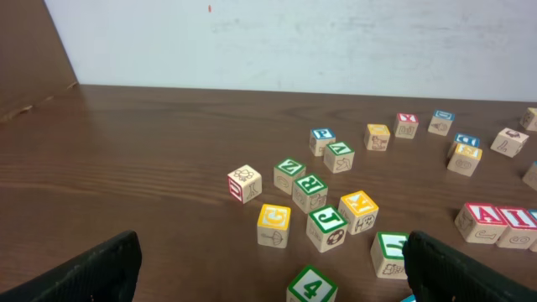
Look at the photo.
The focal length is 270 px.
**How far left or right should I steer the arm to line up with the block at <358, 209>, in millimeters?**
Around 92 mm to the right.

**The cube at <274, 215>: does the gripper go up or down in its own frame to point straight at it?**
Shift down.

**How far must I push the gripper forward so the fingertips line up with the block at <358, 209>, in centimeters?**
15.7 cm in the pointing direction.

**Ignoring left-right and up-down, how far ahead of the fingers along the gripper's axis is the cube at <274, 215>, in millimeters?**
The cube at <274, 215>: 149 mm.

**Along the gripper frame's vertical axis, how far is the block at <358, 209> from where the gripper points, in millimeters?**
It's 106 mm down in the gripper's frame.

